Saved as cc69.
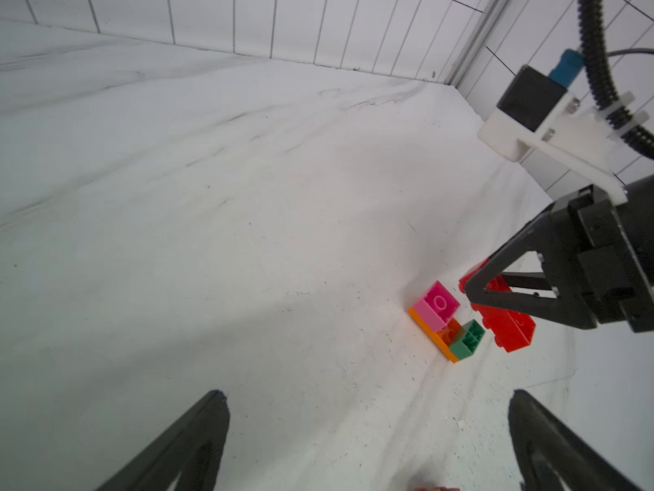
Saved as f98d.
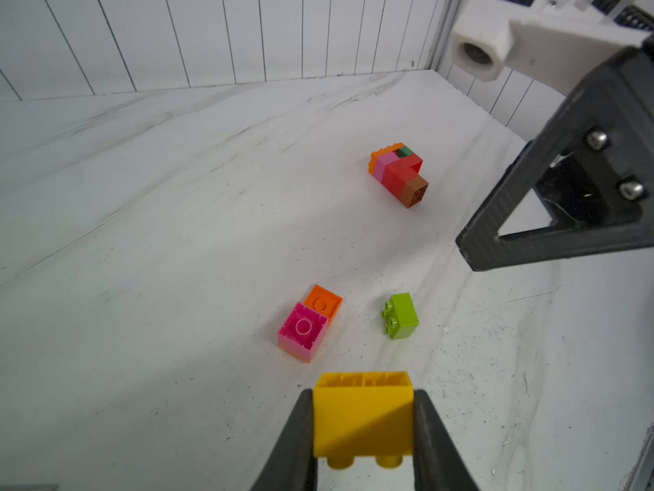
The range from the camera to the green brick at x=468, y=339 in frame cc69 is 233 millimetres.
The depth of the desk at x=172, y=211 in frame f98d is 324 millimetres.
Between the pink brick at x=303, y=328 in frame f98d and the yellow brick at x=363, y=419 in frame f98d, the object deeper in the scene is the pink brick.
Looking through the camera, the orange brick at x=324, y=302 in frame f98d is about 264 millimetres away.
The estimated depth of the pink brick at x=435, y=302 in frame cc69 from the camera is 245 millimetres.
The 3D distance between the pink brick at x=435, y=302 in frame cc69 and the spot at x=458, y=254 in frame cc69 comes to 114 millimetres.
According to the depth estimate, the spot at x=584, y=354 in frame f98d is 266 millimetres from the camera.
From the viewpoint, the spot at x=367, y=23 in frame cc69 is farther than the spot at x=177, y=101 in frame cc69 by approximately 158 millimetres.
